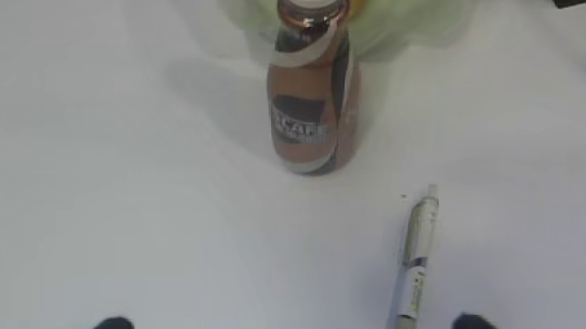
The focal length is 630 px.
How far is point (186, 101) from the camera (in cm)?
46.8
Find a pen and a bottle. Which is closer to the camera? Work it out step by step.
Pen: at (424, 214), depth ≈ 40.6 cm
Bottle: at (314, 72), depth ≈ 34.4 cm
Comparison: 34.4 < 40.6
Answer: bottle
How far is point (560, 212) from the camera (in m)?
0.41
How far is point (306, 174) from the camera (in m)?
0.43
